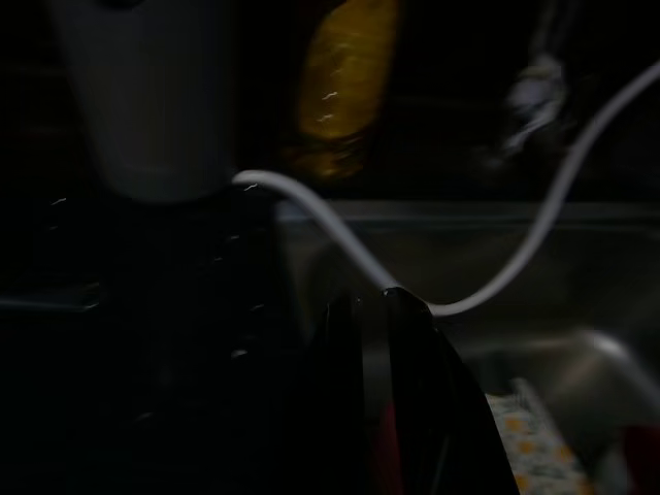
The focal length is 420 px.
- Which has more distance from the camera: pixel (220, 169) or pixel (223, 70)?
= pixel (220, 169)
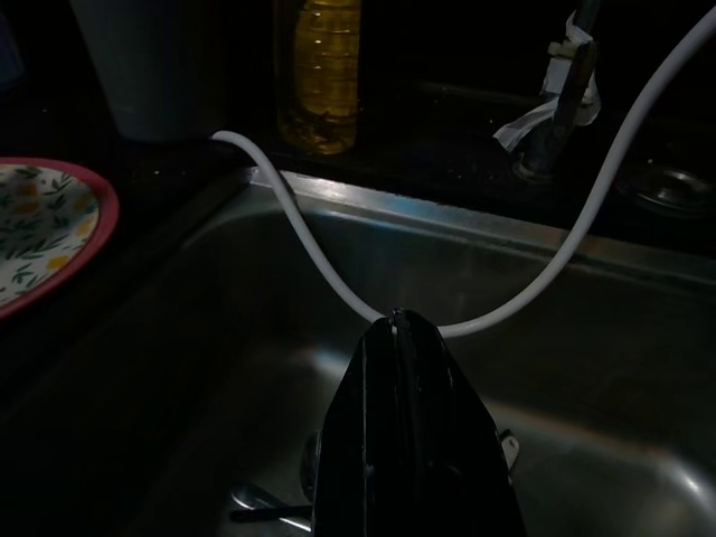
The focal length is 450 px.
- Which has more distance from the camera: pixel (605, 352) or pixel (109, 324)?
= pixel (605, 352)
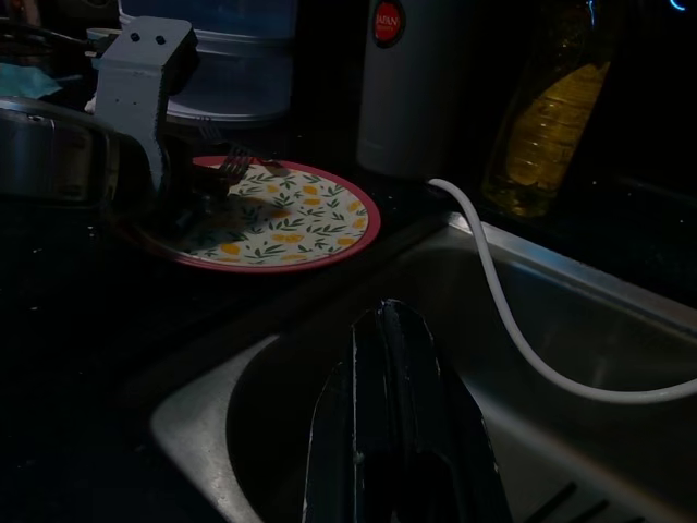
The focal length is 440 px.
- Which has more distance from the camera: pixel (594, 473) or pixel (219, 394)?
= pixel (594, 473)
